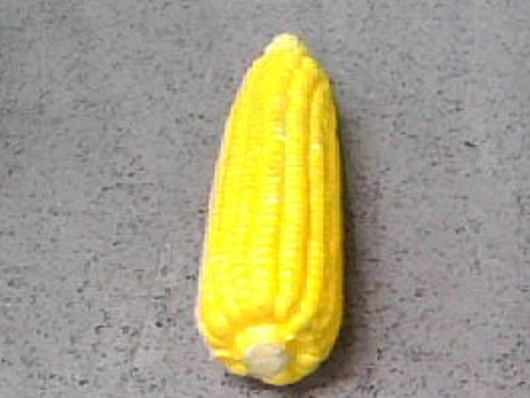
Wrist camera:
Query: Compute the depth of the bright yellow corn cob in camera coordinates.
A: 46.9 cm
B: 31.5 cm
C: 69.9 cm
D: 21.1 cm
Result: B
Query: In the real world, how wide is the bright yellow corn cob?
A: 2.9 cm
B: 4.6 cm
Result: B
